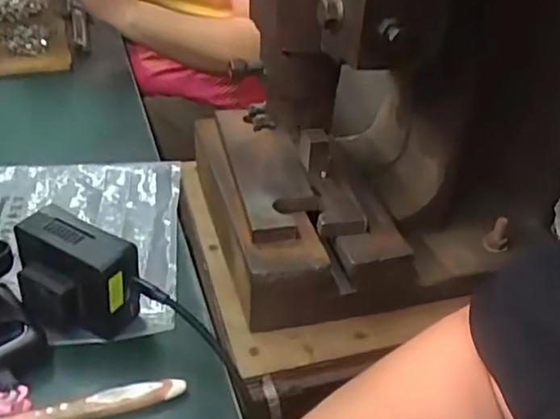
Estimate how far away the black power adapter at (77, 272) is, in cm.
40.1
